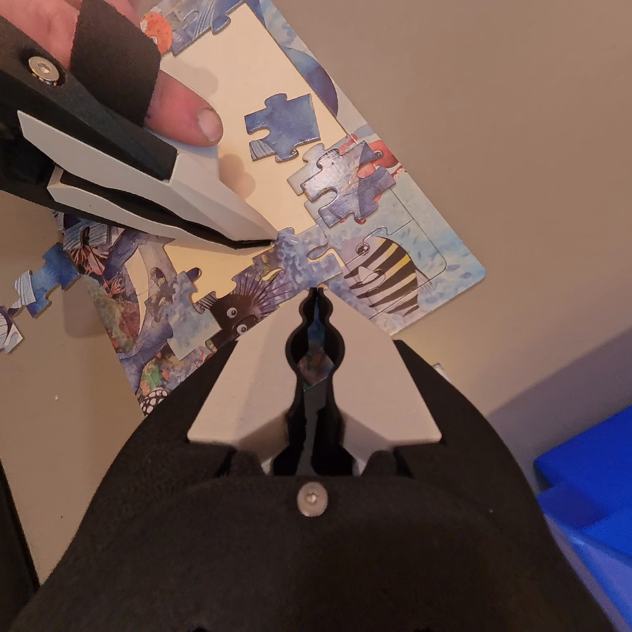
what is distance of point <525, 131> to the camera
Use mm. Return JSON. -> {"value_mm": 149}
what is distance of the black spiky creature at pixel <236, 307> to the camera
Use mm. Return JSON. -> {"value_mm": 166}
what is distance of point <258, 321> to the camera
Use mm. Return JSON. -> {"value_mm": 162}
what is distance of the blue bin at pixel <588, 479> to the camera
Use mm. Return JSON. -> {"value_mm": 99}
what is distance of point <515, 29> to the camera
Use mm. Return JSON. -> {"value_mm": 156}
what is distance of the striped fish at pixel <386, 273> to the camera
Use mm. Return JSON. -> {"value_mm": 153}
